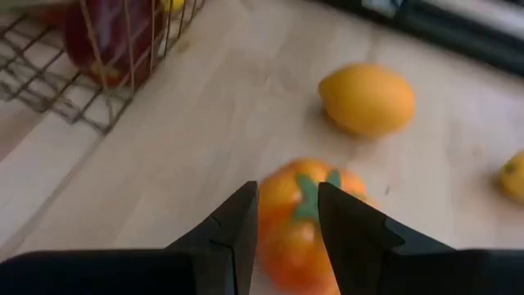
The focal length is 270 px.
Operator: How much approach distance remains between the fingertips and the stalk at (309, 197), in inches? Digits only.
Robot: 1.0
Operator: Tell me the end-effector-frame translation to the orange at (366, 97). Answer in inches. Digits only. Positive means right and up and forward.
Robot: [2.7, 0.8, 4.4]
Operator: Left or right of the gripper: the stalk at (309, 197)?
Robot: right
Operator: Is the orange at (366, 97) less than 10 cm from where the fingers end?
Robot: No
